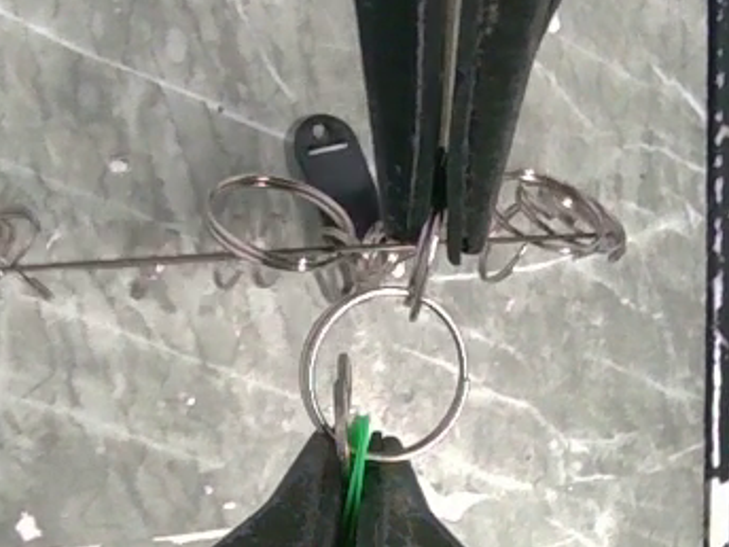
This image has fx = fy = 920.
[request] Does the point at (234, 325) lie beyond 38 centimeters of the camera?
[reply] no
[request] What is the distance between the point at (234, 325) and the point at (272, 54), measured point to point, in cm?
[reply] 8.7
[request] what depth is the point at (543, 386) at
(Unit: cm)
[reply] 33.3
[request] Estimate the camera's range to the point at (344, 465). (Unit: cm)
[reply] 12.4
